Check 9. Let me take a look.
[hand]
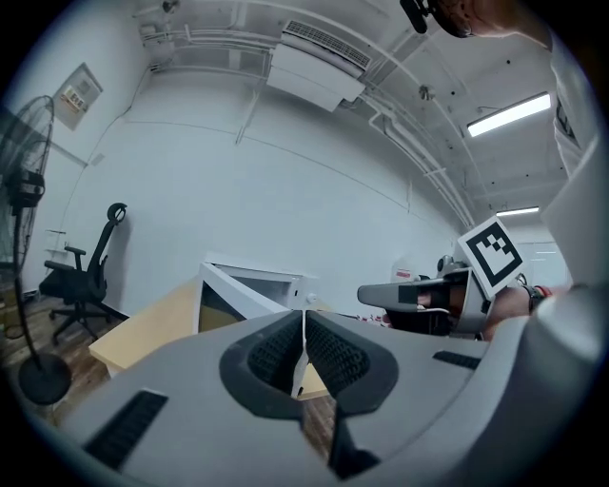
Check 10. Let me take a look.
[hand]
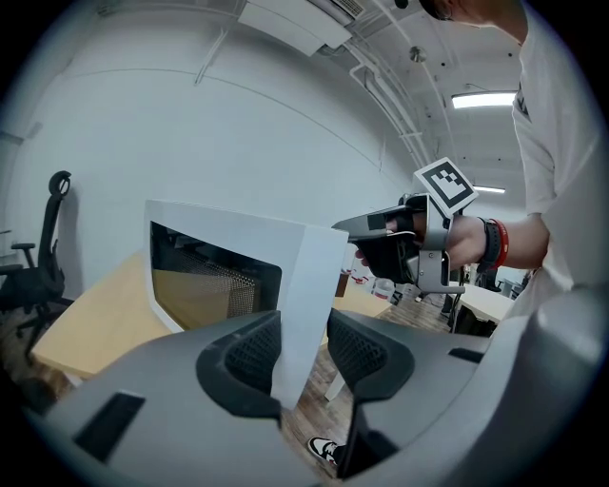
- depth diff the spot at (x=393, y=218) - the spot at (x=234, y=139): -0.9 m
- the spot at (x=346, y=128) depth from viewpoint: 1.7 m
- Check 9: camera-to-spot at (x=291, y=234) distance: 1.5 m
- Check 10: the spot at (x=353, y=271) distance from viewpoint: 2.0 m
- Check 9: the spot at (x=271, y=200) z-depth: 1.4 m
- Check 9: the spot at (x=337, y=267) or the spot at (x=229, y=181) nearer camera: the spot at (x=229, y=181)
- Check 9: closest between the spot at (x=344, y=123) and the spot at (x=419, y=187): the spot at (x=344, y=123)
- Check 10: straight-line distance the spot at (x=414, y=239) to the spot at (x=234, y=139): 1.4 m
